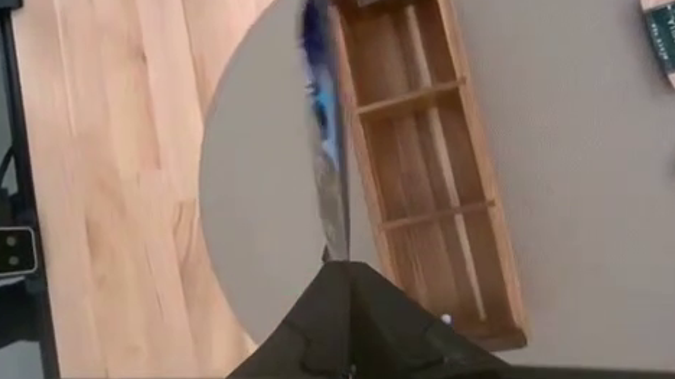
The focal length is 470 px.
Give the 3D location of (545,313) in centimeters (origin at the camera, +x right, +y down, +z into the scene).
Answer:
(13.7, 8.2, 31.6)

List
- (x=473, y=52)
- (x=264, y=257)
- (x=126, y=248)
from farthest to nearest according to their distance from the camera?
(x=126, y=248), (x=264, y=257), (x=473, y=52)

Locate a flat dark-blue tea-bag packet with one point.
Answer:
(322, 143)

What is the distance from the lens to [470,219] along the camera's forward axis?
1.057ft

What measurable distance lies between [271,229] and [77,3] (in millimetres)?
295

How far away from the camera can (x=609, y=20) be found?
319 mm

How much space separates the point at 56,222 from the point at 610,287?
0.456 meters

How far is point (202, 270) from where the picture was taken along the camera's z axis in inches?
14.98

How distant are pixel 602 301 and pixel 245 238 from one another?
25.3cm

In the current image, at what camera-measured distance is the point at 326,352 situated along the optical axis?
64 mm

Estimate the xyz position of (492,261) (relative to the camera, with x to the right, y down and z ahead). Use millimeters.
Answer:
(101, 48, 314)

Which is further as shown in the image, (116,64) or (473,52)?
(116,64)

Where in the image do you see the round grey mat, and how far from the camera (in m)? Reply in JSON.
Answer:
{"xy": [593, 229], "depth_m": 0.313}

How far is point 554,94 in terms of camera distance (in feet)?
1.065

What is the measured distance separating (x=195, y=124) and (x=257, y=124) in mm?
58

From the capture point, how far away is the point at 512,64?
0.332 metres

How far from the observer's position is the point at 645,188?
1.010ft

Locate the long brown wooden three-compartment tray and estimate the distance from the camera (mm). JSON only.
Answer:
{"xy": [429, 143], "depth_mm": 334}

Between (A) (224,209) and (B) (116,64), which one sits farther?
(B) (116,64)

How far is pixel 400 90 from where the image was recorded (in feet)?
1.125
